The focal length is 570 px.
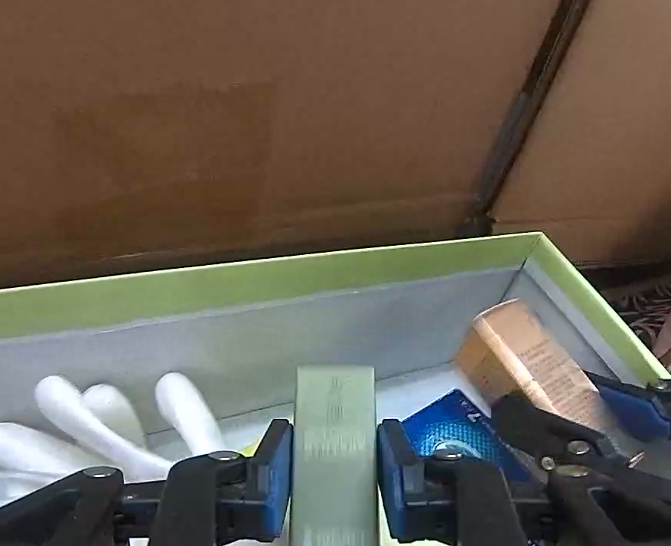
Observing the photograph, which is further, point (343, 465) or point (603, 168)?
point (603, 168)

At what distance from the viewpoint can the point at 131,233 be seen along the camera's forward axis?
17.5 cm

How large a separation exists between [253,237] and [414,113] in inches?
3.01

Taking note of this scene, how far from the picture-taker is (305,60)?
0.168m

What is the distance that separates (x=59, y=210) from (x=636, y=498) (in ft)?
0.532

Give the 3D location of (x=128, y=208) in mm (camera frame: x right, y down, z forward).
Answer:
(-64, -20, 169)

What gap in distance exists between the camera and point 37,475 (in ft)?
0.512

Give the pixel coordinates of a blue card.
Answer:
[451, 435]

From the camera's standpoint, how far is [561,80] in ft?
0.757

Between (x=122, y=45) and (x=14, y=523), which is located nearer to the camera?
(x=14, y=523)

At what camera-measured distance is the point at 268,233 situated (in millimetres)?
210

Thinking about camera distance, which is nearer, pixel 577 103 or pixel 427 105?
pixel 427 105

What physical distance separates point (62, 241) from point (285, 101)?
83 mm

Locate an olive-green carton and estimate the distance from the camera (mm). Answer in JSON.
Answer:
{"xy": [333, 464], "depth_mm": 126}

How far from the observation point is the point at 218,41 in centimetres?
14.8

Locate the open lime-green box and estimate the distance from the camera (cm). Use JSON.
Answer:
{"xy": [192, 276], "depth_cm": 17.1}

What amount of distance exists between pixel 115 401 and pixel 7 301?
5.0 cm

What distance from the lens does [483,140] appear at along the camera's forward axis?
0.795ft

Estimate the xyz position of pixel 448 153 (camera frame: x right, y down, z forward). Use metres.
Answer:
(0.048, -0.051, 0.235)

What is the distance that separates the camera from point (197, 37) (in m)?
0.144
